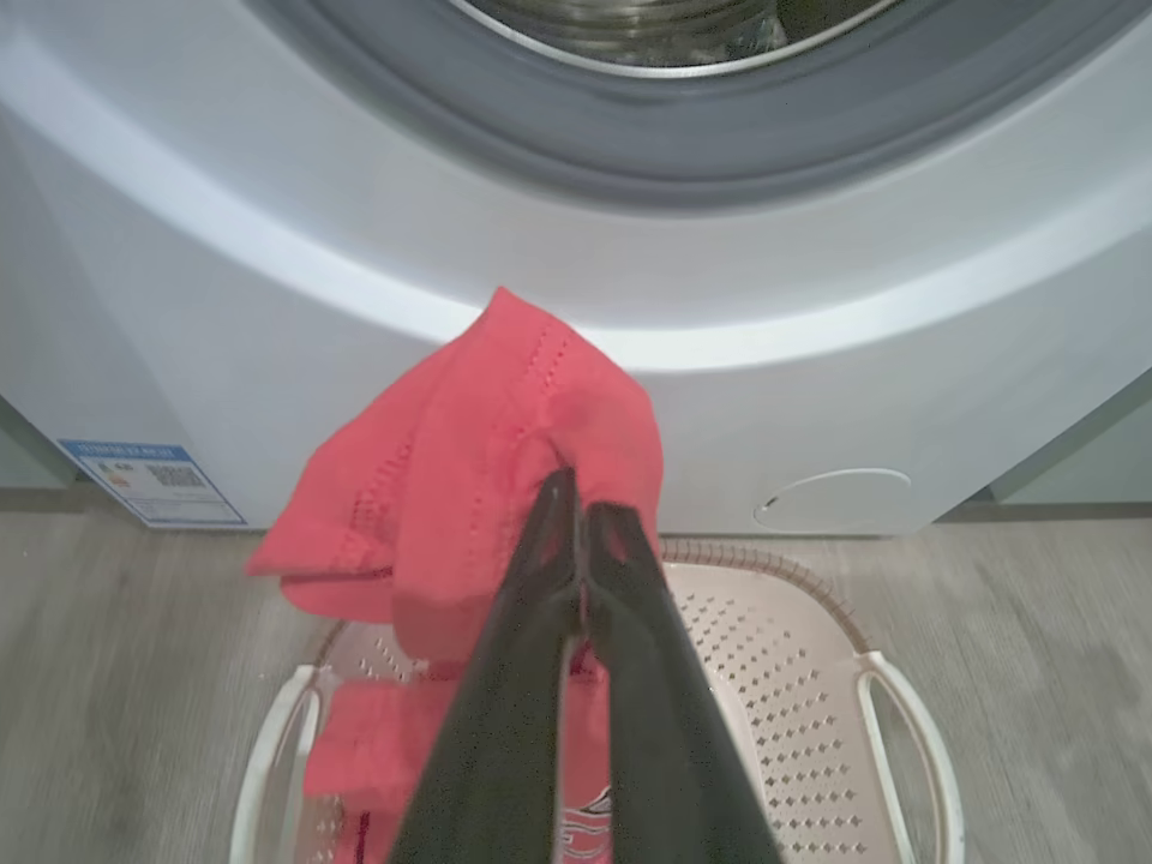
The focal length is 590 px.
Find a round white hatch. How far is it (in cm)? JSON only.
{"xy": [831, 498], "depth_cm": 43.0}
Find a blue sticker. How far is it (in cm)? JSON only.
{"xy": [154, 480], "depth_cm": 36.3}
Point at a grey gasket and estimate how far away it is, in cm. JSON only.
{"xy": [701, 131], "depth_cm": 22.4}
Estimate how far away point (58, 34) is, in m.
0.17
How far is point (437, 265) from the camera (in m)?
0.25
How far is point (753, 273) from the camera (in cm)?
26.8
